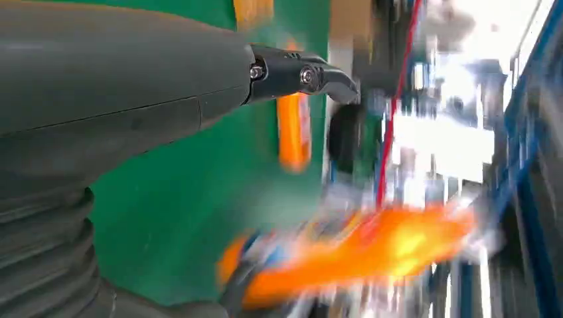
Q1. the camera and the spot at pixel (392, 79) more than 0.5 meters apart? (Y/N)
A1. Y

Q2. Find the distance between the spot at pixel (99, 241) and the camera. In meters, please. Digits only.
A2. 0.355

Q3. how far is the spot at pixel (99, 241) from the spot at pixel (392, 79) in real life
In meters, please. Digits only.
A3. 1.027

